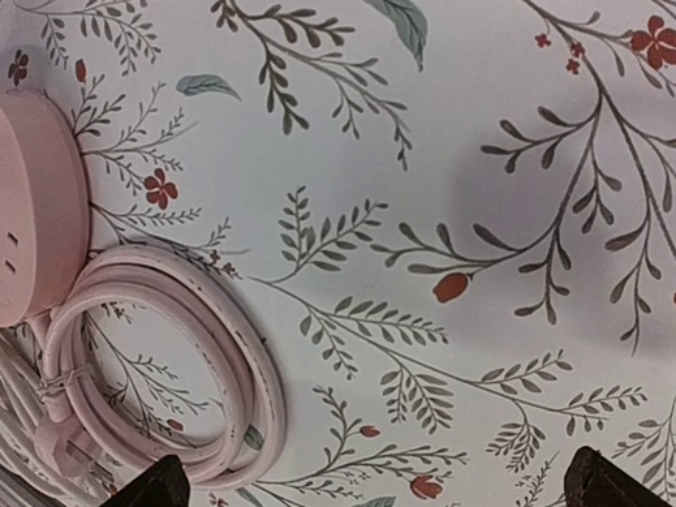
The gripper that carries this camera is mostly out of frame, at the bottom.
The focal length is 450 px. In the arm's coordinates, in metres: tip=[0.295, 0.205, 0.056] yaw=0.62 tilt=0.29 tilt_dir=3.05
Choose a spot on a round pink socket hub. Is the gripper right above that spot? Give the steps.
Round pink socket hub: pixel (21, 198)
Where the gripper would land: (408, 382)
Error right in the image ≈ -0.126 m
Error up in the image ≈ 0.066 m
Image right, in the arm's axes = (cos(yaw), sin(yaw)) = (cos(0.62), sin(0.62)) = (0.814, 0.581)
Image up, in the arm's axes = (-sin(yaw), cos(yaw)) = (-0.581, 0.814)
Move = error right × image right + error up × image up = -0.126 × (0.814, 0.581) + 0.066 × (-0.581, 0.814) = (-0.141, -0.019) m
Target = tip + move = (0.295, 0.205) + (-0.141, -0.019) = (0.154, 0.186) m
Length of the move = √((-0.141)² + (-0.019)²) = 0.142 m
Lined up (within 0.02 m)? 0.142 ≥ 0.02, so no
